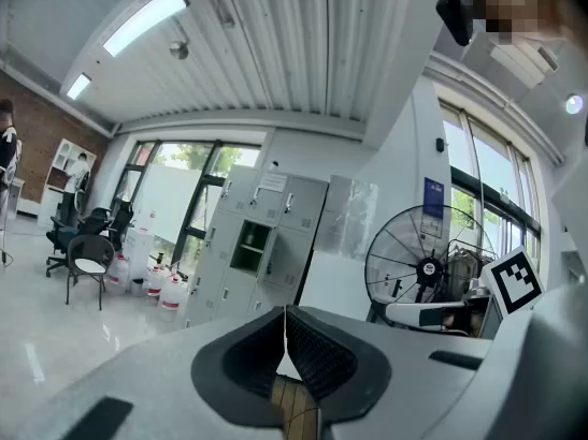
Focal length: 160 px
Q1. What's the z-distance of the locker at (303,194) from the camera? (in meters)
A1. 1.26 meters

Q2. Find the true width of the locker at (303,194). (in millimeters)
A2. 295 millimeters

